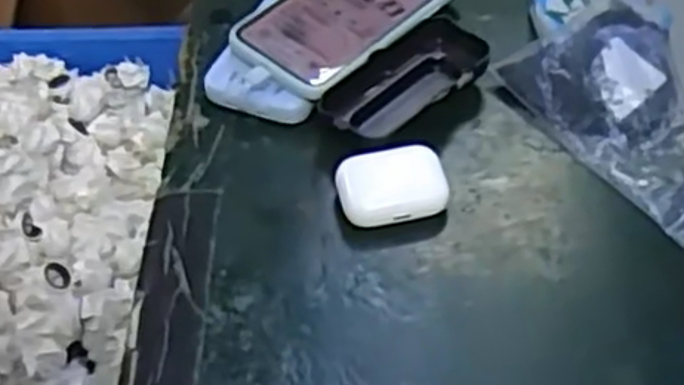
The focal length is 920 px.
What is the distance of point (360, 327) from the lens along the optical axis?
46.3 cm

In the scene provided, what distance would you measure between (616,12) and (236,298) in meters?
0.295

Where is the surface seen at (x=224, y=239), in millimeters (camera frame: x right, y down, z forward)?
(-64, 25, 502)

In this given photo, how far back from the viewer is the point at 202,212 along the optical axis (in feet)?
1.685

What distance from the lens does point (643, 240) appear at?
0.493 meters

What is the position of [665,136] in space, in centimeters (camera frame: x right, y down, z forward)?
(18.7, -3.2, 53.4)

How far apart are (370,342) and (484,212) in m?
0.103

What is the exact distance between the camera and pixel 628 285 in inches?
18.63

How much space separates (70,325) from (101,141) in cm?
19.8

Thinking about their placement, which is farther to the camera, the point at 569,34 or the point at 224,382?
the point at 569,34

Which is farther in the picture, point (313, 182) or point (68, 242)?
point (68, 242)

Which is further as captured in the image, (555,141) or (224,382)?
(555,141)

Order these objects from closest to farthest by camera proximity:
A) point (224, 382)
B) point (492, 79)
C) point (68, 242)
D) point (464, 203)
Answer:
1. point (224, 382)
2. point (464, 203)
3. point (492, 79)
4. point (68, 242)

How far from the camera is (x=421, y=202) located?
1.626 feet

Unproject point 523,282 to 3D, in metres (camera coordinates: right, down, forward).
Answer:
(0.093, 0.046, 0.477)

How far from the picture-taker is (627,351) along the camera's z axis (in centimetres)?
44.6

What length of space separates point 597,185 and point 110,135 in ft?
1.539

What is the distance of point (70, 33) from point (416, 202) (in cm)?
53.6

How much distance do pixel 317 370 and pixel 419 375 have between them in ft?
0.162

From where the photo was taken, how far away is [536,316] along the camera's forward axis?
46.2 centimetres

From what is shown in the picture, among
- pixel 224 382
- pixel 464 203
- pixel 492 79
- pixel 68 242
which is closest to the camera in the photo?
pixel 224 382

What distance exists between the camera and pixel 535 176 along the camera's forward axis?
0.521 metres

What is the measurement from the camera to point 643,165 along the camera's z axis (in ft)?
1.708
